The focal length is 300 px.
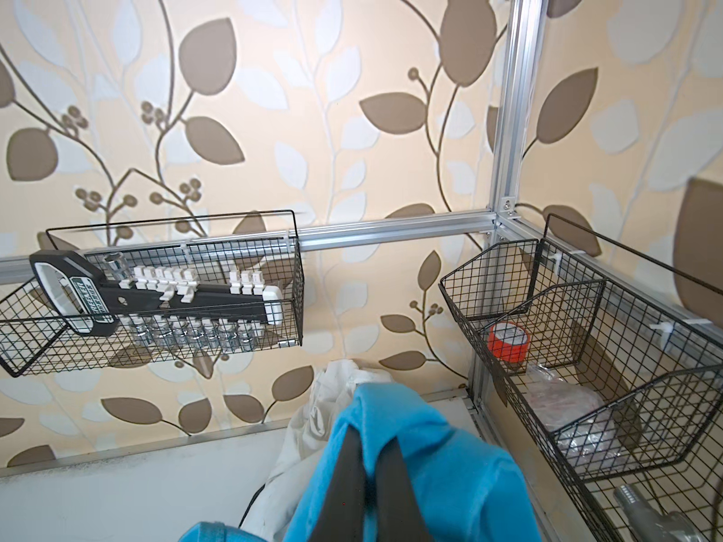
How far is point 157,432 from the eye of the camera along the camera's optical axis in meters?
0.692

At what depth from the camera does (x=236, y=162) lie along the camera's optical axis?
1.585ft

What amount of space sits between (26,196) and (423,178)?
0.617m

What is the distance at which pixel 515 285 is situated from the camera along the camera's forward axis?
1.849 feet

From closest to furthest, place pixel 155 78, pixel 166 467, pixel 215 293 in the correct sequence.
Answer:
pixel 215 293
pixel 155 78
pixel 166 467

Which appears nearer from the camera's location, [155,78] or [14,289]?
[155,78]

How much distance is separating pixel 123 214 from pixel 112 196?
2.8 cm

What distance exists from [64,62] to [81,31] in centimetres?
4.6

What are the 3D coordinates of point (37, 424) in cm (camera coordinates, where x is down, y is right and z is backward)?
(29.1, -65.7, -64.3)

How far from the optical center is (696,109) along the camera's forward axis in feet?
0.863

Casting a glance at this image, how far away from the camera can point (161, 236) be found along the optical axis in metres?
0.517

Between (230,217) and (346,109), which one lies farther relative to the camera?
(230,217)

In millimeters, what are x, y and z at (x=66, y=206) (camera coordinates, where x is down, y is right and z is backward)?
(-94, -455, -480)

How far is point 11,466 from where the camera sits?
2.221 feet

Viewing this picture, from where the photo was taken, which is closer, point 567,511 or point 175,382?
point 567,511

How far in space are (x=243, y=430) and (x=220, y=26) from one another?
0.715 m

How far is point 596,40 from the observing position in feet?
1.150

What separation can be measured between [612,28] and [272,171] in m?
0.468

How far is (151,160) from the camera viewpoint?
1.535 feet

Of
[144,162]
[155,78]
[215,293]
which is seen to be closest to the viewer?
[215,293]

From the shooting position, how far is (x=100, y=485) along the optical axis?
1.995 ft

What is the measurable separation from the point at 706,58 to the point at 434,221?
33.8 centimetres

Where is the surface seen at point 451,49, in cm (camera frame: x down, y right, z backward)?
(-31.4, 13.7, -45.1)
